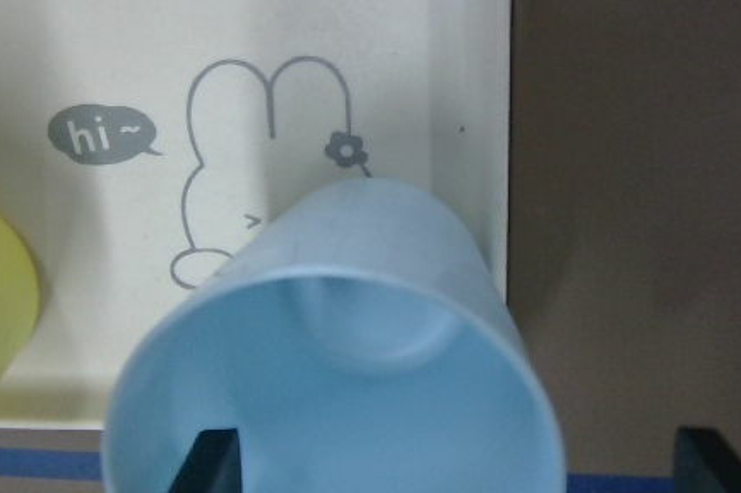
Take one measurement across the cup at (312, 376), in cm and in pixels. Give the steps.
Real size ≈ 6.8 cm
Edge pixels: (120, 376), (536, 376)
Size in the image = 536 - 120 = 416 px
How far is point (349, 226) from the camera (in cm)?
16.1
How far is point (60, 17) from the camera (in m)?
0.20
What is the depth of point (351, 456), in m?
0.18
